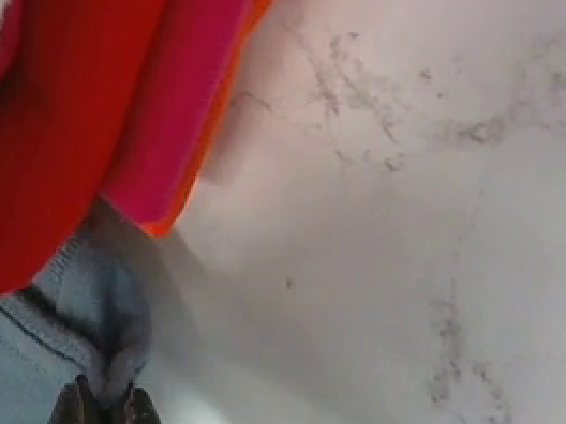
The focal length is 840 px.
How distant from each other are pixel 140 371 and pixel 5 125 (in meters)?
0.074

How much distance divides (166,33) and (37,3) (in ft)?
0.065

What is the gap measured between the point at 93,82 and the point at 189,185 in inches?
1.28

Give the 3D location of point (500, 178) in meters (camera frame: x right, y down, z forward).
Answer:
(0.030, -0.004, 0.128)

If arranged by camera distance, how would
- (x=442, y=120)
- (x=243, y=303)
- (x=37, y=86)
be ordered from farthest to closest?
1. (x=243, y=303)
2. (x=442, y=120)
3. (x=37, y=86)

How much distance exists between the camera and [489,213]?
129 millimetres

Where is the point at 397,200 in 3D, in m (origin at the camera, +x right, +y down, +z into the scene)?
(0.017, -0.002, 0.136)

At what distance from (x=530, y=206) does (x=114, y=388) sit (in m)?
0.073

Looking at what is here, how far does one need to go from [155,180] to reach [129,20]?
28 millimetres

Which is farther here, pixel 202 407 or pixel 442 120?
pixel 202 407

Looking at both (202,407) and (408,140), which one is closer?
(408,140)

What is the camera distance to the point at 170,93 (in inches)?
4.67

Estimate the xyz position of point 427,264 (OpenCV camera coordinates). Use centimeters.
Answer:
(2.1, 0.8, 13.4)

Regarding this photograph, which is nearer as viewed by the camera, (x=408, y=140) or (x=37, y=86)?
(x=37, y=86)

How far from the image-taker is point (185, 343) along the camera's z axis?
15.9cm

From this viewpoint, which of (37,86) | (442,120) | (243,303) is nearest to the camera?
(37,86)

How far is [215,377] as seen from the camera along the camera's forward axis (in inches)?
6.14

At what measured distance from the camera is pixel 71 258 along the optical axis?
6.15 inches

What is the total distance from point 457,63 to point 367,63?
0.014 m

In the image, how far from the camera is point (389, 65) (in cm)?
13.5

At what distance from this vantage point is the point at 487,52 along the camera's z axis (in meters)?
0.128

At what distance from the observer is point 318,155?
14.2 cm

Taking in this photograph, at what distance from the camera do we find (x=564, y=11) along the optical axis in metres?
0.123
